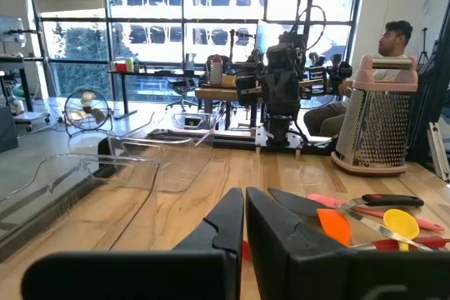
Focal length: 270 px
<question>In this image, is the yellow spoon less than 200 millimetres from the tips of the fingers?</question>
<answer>no</answer>
